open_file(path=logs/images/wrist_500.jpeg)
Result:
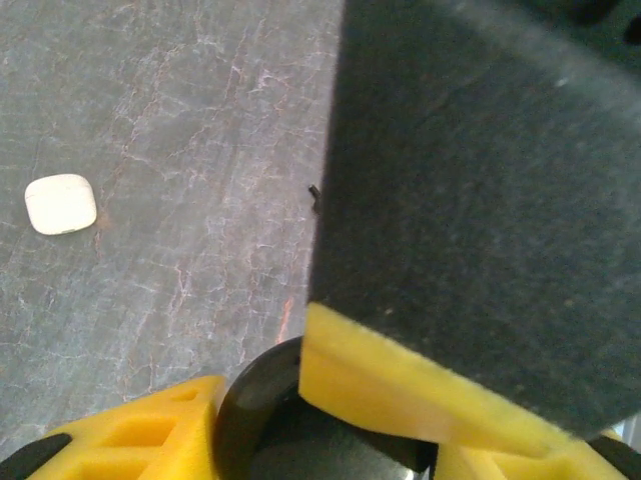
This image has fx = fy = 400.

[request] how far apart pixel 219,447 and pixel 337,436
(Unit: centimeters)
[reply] 2.4
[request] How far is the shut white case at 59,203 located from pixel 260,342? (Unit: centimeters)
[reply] 18.9
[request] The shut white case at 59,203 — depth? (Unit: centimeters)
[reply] 29.7
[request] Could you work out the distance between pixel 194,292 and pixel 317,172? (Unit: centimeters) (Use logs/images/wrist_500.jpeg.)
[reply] 16.0
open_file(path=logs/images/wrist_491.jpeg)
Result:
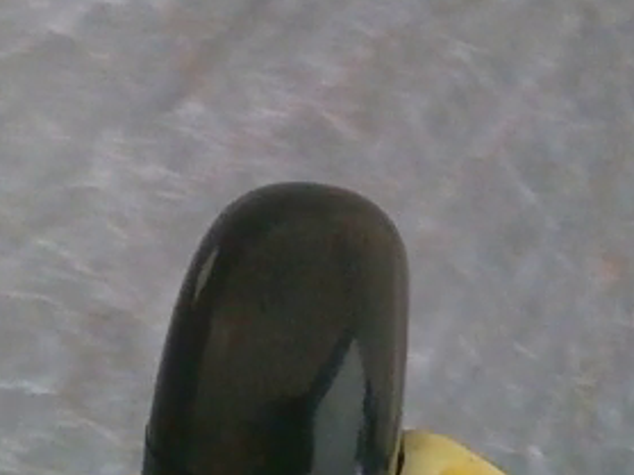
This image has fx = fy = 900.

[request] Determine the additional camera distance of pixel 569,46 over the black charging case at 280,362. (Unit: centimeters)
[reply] 27.5
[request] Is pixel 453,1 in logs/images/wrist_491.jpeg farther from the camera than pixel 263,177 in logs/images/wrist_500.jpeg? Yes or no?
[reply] no
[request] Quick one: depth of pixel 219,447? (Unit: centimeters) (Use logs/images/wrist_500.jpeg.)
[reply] 7.8
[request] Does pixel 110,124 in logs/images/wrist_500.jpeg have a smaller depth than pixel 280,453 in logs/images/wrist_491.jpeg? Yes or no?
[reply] no
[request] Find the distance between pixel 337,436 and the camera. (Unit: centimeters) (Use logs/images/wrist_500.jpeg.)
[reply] 7.5
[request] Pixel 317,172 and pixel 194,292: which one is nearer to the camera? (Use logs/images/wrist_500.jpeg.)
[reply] pixel 194,292
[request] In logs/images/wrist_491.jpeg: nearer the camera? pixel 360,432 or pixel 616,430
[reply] pixel 360,432
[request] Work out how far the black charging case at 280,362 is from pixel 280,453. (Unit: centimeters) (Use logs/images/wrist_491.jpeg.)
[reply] 0.7
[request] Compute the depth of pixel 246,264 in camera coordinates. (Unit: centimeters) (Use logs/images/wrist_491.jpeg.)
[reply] 7.1
